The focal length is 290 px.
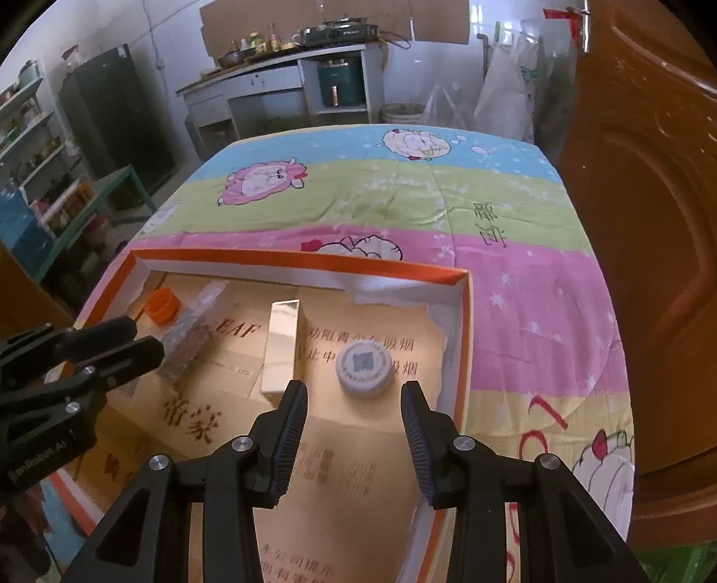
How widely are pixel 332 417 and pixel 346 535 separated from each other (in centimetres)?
6.3

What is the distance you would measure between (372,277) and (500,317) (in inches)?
3.46

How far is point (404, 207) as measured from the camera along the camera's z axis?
0.254 meters

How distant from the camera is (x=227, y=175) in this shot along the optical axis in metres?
0.362

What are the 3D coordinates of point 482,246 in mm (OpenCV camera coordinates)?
(98, -37, 215)

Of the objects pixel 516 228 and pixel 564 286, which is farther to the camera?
pixel 516 228

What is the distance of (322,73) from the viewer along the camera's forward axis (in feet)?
4.013

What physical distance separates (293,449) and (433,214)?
219 mm

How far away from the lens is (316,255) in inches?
6.96

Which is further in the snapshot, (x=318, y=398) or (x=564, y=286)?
(x=564, y=286)

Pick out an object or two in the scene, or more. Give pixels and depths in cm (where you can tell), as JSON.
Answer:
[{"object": "white lid", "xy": [365, 368], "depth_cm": 14.4}, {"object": "gold box", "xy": [281, 344], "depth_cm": 15.3}, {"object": "dark cabinet", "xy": [112, 117]}]

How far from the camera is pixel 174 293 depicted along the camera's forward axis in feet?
0.716

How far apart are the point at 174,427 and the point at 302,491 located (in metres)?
0.092

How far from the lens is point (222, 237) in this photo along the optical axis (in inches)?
10.30

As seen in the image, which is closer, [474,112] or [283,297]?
[283,297]

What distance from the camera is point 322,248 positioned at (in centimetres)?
22.8

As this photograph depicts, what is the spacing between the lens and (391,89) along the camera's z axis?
147.7cm

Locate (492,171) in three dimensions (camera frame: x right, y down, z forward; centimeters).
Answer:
(15.4, -14.0, 29.0)
